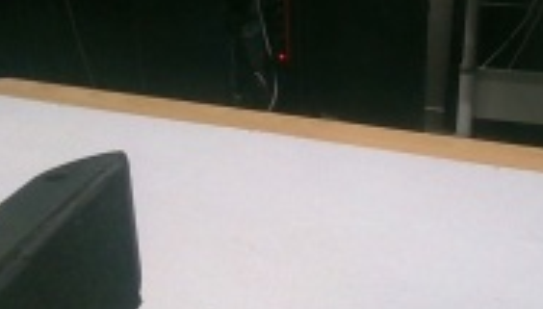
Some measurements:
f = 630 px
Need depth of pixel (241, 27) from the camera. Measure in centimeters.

212.1cm

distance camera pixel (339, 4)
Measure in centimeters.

230.6cm

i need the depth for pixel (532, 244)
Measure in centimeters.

34.1cm

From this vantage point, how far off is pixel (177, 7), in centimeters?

172.3cm

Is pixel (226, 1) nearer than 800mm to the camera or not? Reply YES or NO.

NO

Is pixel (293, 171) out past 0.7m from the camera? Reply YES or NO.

NO

